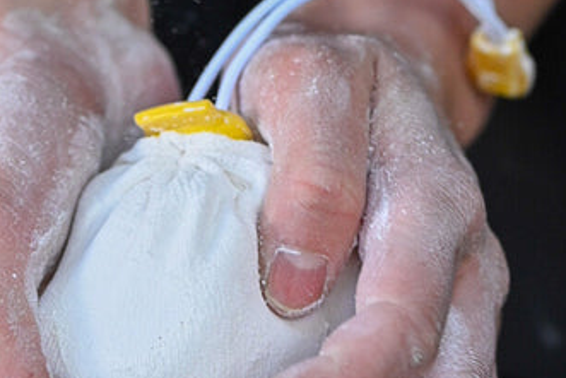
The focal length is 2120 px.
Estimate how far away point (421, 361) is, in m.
0.461
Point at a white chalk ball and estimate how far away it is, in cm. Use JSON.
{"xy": [173, 313], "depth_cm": 46.9}
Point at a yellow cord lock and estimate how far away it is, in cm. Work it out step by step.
Location: (192, 120)
Edges: (135, 115), (248, 125)
Apparent size = √((248 - 135)² + (125 - 115)²) = 113 px
Real size ≈ 2.6 cm
Depth = focal length × real size / apparent size = 2120 × 2.6 / 113 = 48.8 cm
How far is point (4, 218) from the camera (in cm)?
47.8
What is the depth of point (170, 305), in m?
0.469
